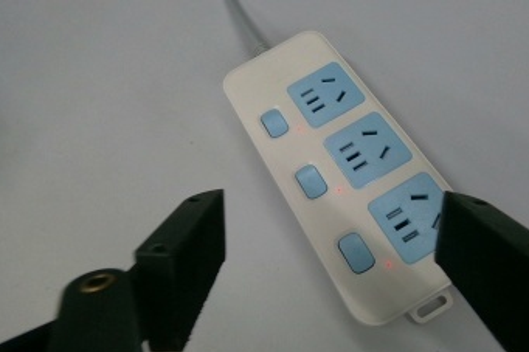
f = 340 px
Input: Looking at the power strip at pixel 360,183, how wide is it, in millimeters?
Output: Just about 69 millimetres.
Input: How wide is the socket at pixel 326,95, so I know how far to open the claw, in millimeters?
Output: 33 millimetres, roughly.
Input: Along its longest axis, how long is the power strip at pixel 360,183, in millimeters?
Output: I'd guess 173 millimetres.
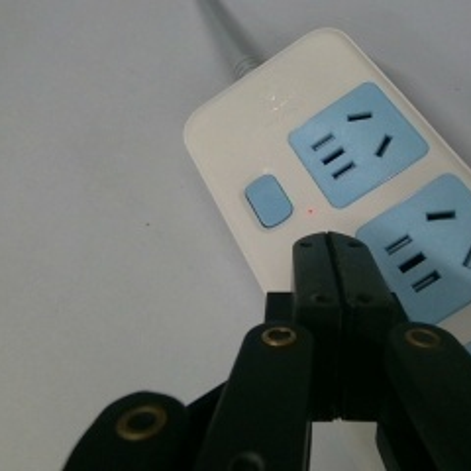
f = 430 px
Input: Looking at the blue switch at pixel 265,195, how wide is it, in millimeters?
Output: Just about 11 millimetres.
